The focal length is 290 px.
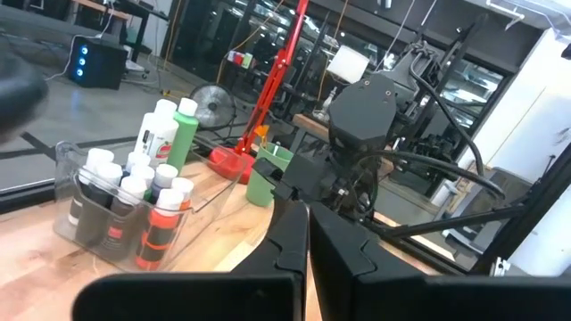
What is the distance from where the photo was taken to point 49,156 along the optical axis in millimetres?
1862

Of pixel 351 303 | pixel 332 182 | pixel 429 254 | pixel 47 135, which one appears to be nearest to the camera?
pixel 351 303

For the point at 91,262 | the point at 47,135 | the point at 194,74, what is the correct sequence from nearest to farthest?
the point at 91,262, the point at 47,135, the point at 194,74

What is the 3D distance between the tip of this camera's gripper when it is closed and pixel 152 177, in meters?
0.302

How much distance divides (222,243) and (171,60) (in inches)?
190.62

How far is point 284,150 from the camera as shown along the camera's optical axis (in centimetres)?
64.4

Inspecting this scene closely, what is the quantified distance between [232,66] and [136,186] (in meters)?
4.266

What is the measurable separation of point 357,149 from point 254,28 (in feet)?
14.446

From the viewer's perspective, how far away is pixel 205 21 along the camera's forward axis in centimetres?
438.1

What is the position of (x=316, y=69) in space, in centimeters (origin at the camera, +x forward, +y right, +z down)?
(412.3, 41.3, -134.2)

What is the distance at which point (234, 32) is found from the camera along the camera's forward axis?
4.327 meters

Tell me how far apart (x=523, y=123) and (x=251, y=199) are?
13.753 ft

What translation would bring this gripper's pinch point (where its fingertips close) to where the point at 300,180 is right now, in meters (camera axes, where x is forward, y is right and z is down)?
(0.207, 0.004, -0.001)

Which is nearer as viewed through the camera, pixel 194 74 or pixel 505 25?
pixel 505 25

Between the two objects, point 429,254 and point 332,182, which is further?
point 429,254

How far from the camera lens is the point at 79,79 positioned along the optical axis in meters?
3.140

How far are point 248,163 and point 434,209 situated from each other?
3.591m

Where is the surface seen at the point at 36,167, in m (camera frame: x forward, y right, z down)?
(1.711, -1.504, 0.019)

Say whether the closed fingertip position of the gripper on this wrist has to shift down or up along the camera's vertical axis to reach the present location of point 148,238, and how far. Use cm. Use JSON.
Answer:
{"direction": "down", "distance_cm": 6.6}

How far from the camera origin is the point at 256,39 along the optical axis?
420.9 cm

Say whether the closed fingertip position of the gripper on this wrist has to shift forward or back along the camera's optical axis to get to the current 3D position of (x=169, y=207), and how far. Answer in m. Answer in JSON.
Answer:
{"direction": "forward", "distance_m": 0.215}

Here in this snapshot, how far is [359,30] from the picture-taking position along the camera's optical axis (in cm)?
403.9

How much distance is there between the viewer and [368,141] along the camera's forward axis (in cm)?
28.4

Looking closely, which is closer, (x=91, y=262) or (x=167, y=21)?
(x=91, y=262)

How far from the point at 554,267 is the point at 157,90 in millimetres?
5547

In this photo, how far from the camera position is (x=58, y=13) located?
302.2 cm

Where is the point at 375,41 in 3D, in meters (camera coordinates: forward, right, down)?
(4.017, 1.226, -1.712)
